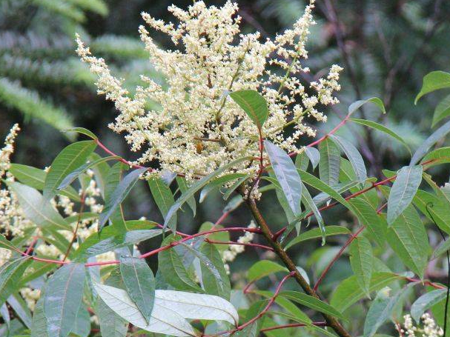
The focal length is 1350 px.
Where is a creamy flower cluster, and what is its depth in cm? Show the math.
Location: (206, 83)
Opposite edges: (102, 94), (337, 76)
Size in pixels = sqrt((337 - 102)^2 + (94 - 76)^2) = 236 px
Real size: about 17.8 cm
Depth = focal length * real size / size in pixels = 1350 * 17.8 / 236 = 101.8 cm
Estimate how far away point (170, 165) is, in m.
1.017
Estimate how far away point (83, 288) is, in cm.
95.4
